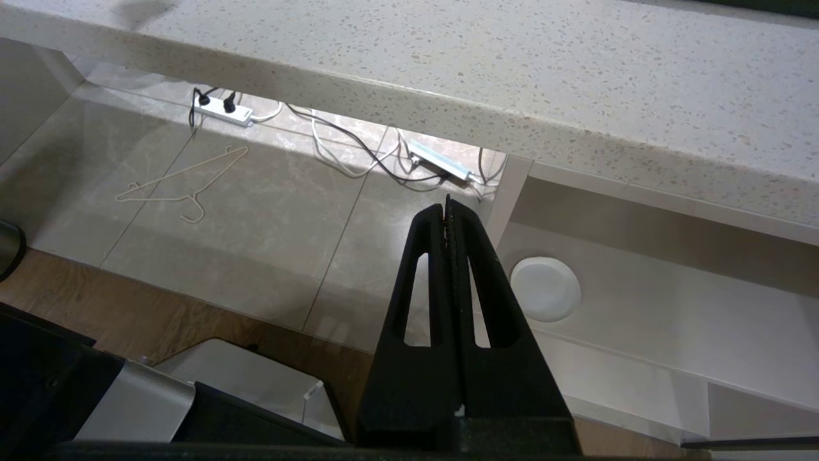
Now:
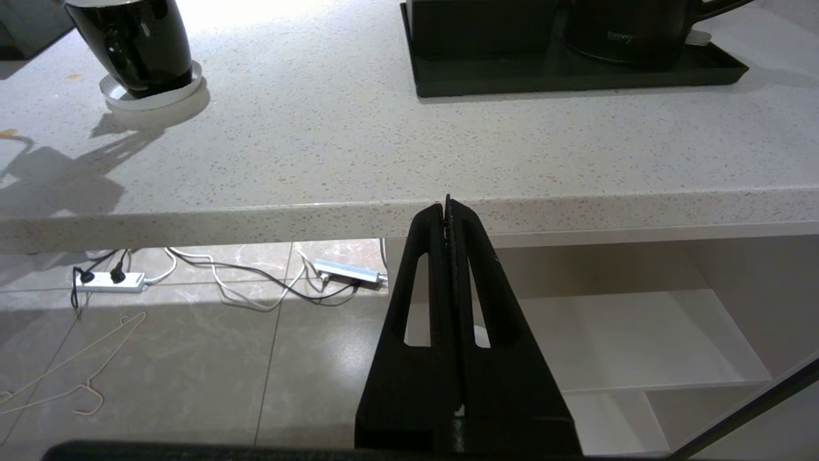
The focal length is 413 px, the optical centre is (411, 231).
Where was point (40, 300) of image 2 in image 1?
[165, 111]
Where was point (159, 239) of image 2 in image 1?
[275, 91]
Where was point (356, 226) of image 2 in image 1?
[483, 134]
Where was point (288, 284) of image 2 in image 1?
[378, 157]
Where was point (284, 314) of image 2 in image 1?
[368, 185]
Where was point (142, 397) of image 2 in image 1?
[234, 221]
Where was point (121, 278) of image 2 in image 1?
[232, 109]
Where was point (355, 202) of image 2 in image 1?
[491, 106]
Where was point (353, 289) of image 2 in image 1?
[440, 180]
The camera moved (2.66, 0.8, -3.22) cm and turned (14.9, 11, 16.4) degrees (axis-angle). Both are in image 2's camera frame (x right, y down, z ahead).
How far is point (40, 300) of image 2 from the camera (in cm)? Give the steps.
Match in image 1: (165, 111)
Lens distortion: small
Corrected for the turn = (165, 111) rotated by (-14.9, -11, -16.4) degrees = (37, 306)
Parallax in y = 306 − 300 = 6 px, too small to triangulate
Estimated depth ≈ 131.5 cm
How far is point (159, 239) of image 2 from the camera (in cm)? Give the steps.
Match in image 1: (275, 91)
Lens distortion: small
Corrected for the turn = (275, 91) rotated by (-14.9, -11, -16.4) degrees = (167, 252)
Parallax in y = 252 − 239 = 13 px
Pixels from centre = 252 − 231 = 21 px
Depth = (focal length × move down − pixels from centre × move ahead) / parallax = (413 × 0.8 − 21 × (-3.22)) / 13 = (330.4 − (-67.62)) / 13 = 398.02 / 13 = 30.6 cm
